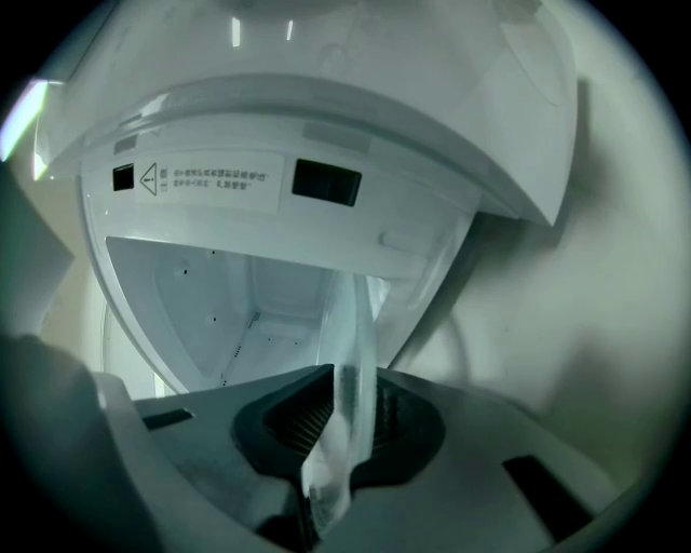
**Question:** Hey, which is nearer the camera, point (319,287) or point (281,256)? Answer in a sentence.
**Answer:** Depth-wise, of point (319,287) and point (281,256), the nearer is point (281,256).

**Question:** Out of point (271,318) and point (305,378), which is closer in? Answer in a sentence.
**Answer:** Checking point (271,318) against point (305,378), the one with less depth is point (305,378).

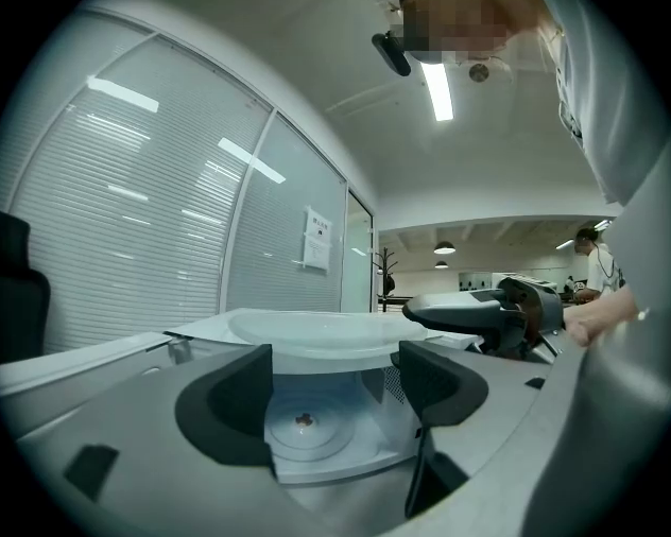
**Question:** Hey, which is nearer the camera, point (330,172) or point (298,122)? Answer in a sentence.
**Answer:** Depth-wise, of point (330,172) and point (298,122), the nearer is point (298,122).

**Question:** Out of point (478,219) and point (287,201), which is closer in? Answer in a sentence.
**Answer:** Checking point (478,219) against point (287,201), the one with less depth is point (287,201).

